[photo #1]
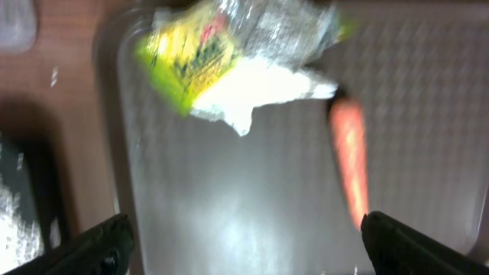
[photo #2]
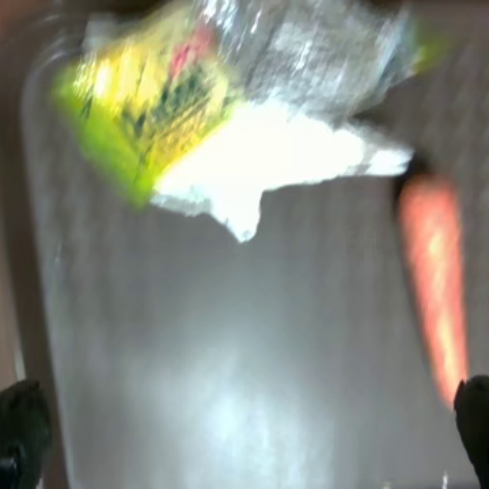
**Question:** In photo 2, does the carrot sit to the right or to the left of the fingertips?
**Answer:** Right.

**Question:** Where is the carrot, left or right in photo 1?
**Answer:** Right.

